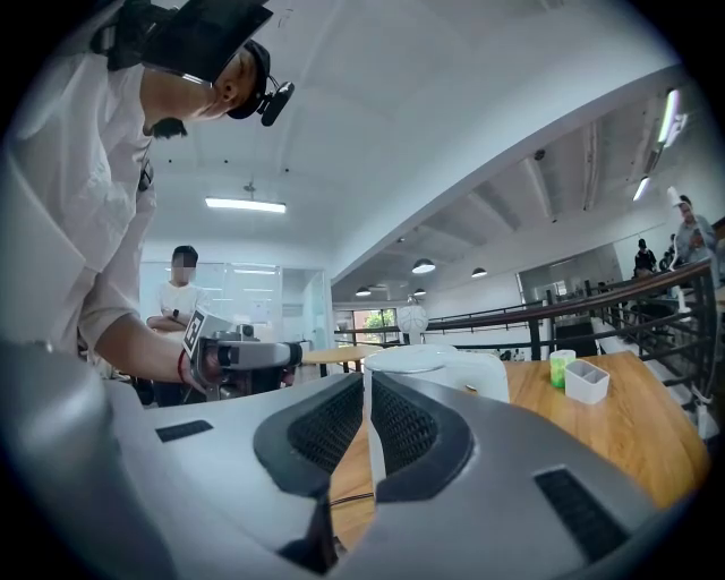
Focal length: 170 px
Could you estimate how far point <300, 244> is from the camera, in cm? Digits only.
364.8
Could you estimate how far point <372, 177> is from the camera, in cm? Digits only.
254.5
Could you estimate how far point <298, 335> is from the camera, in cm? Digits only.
423.2
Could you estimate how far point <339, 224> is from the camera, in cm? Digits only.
362.9
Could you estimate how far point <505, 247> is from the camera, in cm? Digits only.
502.7
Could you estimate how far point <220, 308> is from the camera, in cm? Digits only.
265.9
